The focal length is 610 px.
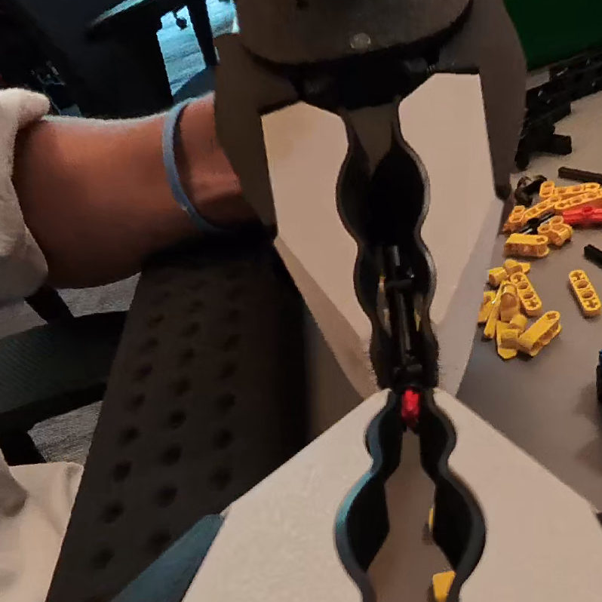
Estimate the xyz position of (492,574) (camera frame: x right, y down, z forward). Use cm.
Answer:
(2.6, 3.7, 7.4)

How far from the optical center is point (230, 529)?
3.55 inches

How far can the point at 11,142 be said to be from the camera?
0.378m

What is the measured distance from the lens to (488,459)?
0.331 ft

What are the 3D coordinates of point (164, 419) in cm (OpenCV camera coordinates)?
(-5.8, 5.6, 27.8)

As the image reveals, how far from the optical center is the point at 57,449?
1.310 m

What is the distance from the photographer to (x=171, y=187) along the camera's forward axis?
14.30 inches

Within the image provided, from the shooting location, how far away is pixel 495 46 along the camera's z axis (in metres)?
0.195

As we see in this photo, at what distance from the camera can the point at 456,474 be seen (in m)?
0.097

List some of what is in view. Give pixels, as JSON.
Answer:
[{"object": "red pin", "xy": [409, 405]}]

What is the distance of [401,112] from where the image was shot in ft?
0.627
